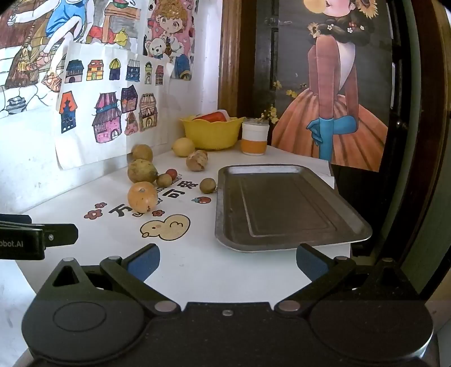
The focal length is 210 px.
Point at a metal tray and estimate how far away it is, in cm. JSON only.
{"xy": [268, 207], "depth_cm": 32.7}
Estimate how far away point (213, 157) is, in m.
0.59
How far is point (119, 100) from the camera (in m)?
0.40
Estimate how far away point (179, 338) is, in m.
0.04
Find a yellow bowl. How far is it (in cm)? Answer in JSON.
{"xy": [207, 135], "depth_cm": 60.2}
